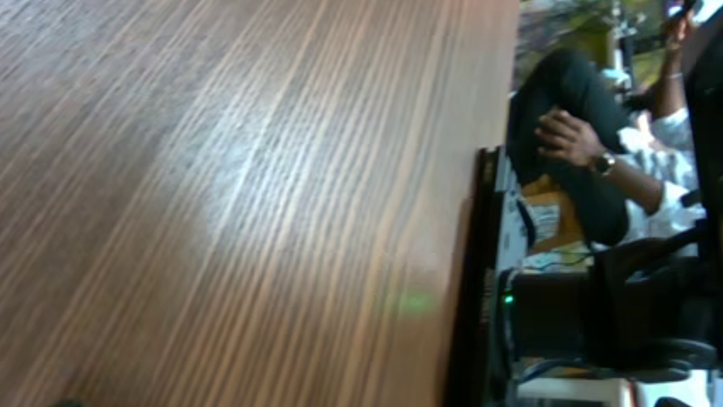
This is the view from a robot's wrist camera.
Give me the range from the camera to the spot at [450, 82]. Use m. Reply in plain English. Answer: Relative to the camera, the spot at [450, 82] sits at a depth of 0.427 m.
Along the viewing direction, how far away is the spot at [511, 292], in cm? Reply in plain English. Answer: The distance between the lens and the spot at [511, 292] is 38.8 cm.
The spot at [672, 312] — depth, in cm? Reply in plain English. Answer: Looking through the camera, the spot at [672, 312] is about 31.1 cm away.
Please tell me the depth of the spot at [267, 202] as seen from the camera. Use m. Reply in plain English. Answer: The range from the camera to the spot at [267, 202] is 0.224 m.
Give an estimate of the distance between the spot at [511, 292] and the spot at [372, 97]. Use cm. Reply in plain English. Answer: Between the spot at [511, 292] and the spot at [372, 97], the distance is 17.6 cm.
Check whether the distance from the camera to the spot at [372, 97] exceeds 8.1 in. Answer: yes
